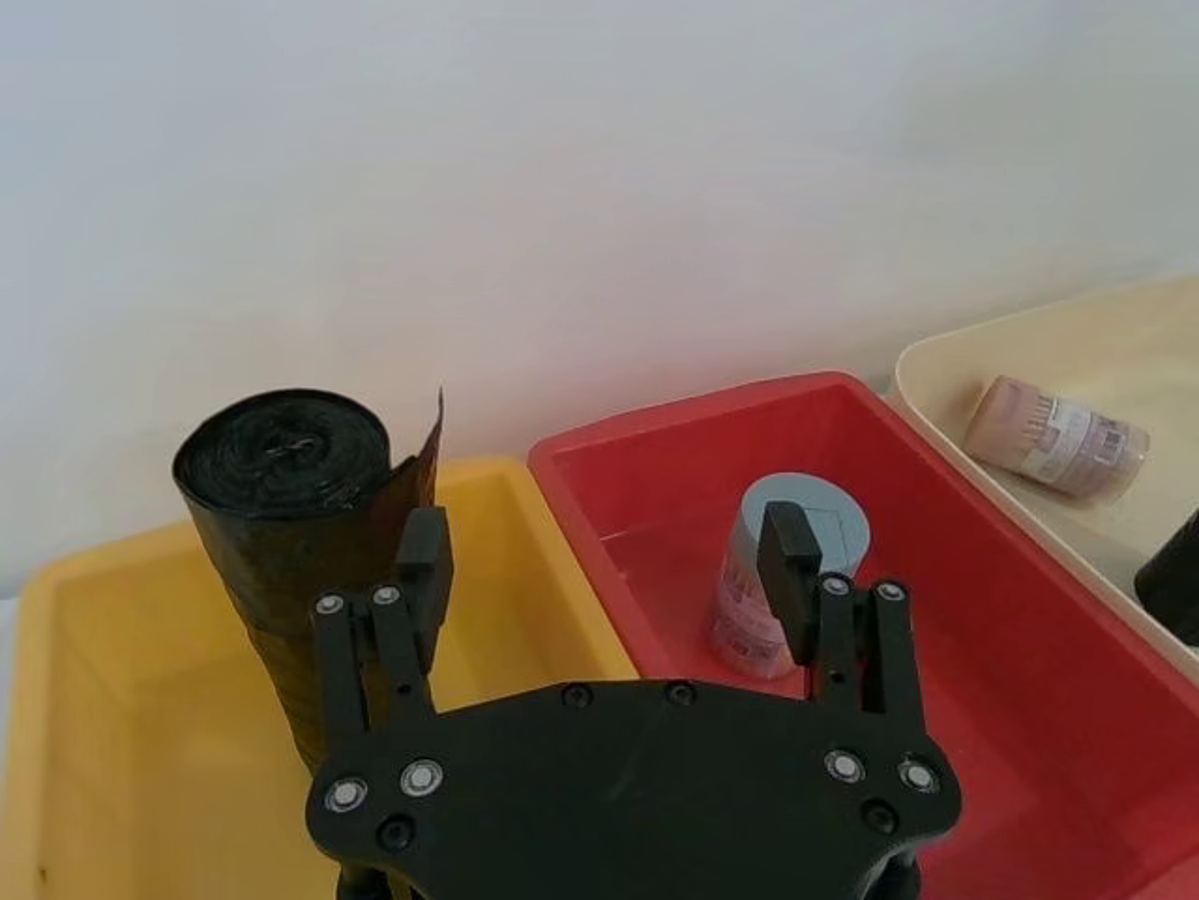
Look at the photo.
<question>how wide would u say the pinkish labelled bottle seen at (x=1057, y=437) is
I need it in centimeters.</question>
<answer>5.2 cm</answer>
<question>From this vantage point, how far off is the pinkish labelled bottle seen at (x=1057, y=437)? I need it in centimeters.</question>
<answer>42.6 cm</answer>
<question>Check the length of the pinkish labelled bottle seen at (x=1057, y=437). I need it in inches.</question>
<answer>3.8 in</answer>
